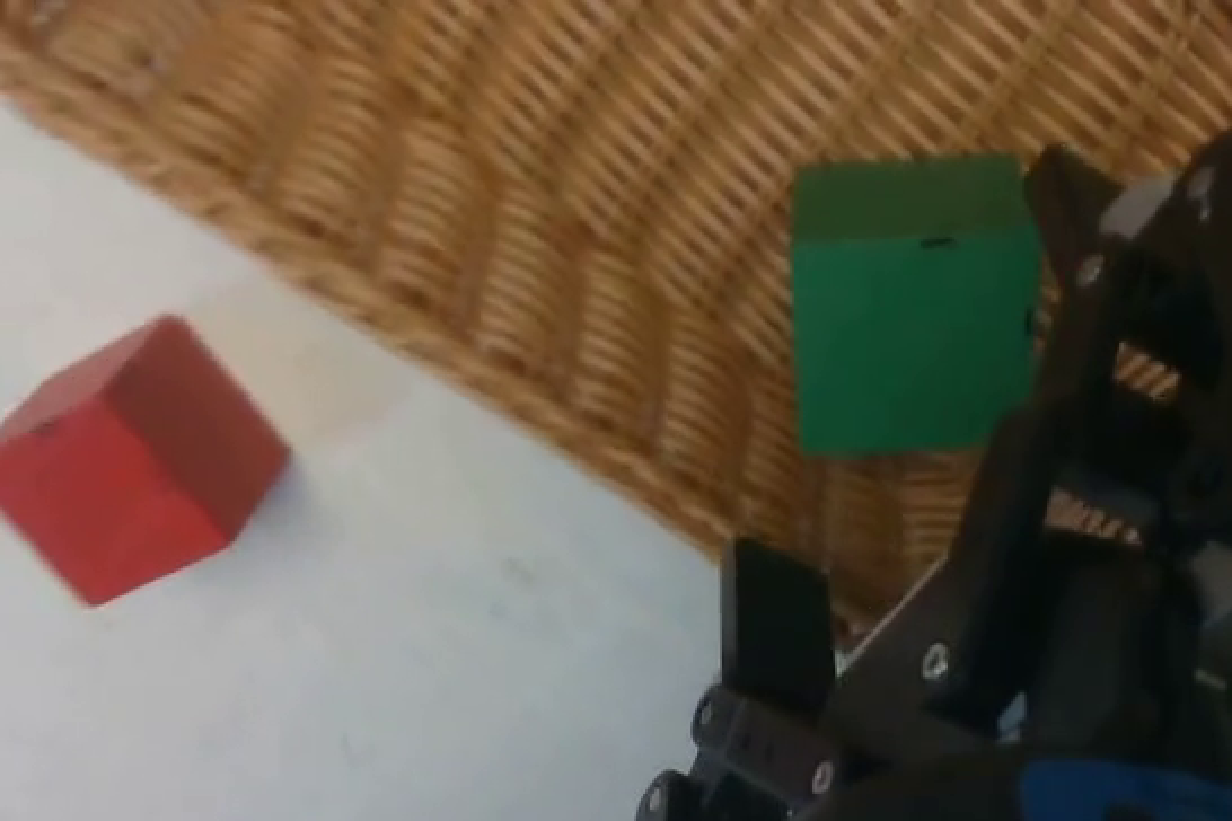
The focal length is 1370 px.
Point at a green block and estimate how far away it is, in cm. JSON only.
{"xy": [914, 253], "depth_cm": 27.4}
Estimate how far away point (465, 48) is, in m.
0.310
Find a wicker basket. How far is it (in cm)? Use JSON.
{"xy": [533, 190], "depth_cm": 32.7}
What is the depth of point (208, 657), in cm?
43.7
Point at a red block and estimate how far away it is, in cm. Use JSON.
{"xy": [138, 456], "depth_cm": 33.7}
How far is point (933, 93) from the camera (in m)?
0.307
